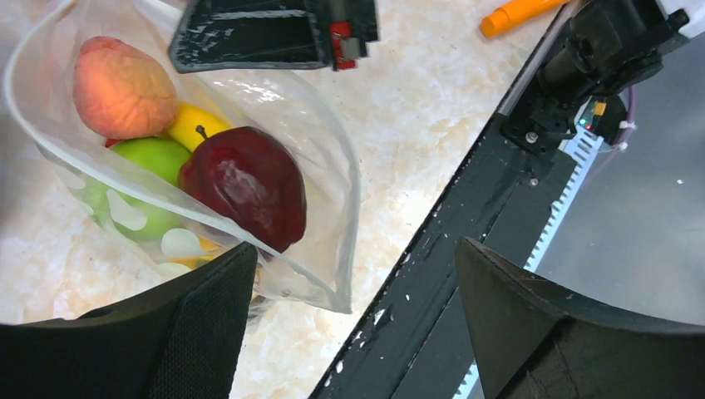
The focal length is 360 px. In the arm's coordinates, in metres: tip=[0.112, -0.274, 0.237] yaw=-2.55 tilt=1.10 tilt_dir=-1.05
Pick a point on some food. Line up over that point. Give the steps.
Food: at (125, 101)
Where the gripper would land: (326, 267)
Gap right in the picture ≈ -0.139 m
Gap up in the picture ≈ 0.097 m
Picture right, in the arm's axes = (cos(yaw), sin(yaw)) = (cos(-2.55), sin(-2.55)) = (-0.830, -0.558)
Picture up, in the arm's axes = (-sin(yaw), cos(yaw)) = (0.558, -0.830)
Move = gap right * picture right + gap up * picture up = -0.139 * (-0.830, -0.558) + 0.097 * (0.558, -0.830) = (0.169, -0.003) m
New position = tip + move = (0.112, -0.274) + (0.169, -0.003) = (0.281, -0.277) m
Length of the move = sqrt(0.169^2 + (-0.003)^2) = 0.169 m
Lined up before the move (within 0.02 m)? 0.169 >= 0.02, so no
